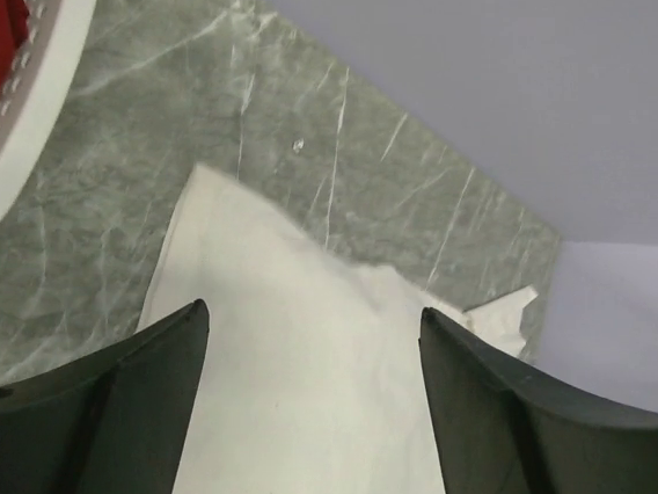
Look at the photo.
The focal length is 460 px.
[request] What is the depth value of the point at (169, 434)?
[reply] About 11.5 cm.
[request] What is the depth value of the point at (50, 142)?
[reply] About 26.3 cm.
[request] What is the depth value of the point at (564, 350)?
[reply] About 77.6 cm.
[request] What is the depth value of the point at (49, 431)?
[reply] About 6.7 cm.
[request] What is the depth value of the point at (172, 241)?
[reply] About 31.7 cm.
